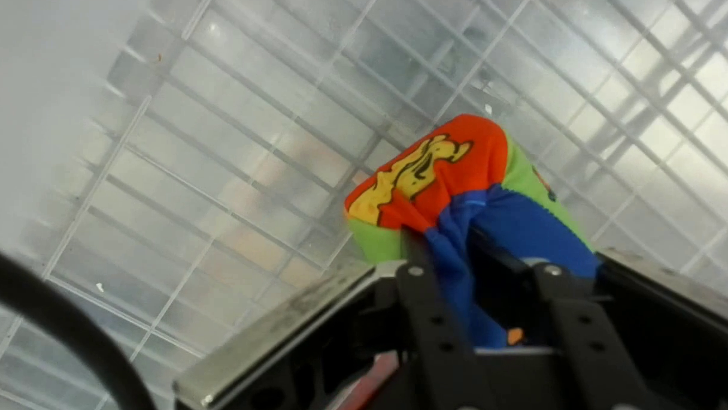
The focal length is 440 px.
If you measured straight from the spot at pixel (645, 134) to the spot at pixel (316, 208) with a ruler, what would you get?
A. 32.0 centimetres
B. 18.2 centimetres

B. 18.2 centimetres

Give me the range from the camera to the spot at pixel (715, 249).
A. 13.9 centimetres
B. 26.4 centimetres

B. 26.4 centimetres

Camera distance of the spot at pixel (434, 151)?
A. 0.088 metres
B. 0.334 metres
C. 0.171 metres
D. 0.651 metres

C. 0.171 metres

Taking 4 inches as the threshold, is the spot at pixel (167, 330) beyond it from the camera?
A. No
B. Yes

B. Yes

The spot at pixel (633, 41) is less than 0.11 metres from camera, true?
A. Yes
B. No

B. No

